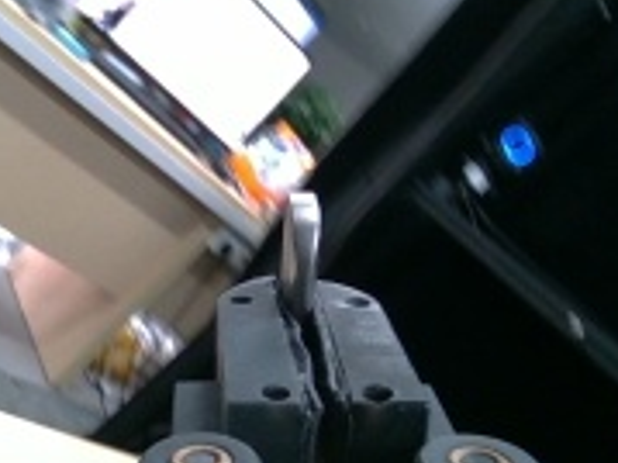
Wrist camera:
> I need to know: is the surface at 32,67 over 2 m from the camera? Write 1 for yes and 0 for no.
0
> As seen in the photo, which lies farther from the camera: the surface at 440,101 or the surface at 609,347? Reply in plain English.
I'd go with the surface at 440,101.
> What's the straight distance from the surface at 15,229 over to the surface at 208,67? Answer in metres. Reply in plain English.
Roughly 0.72 m.
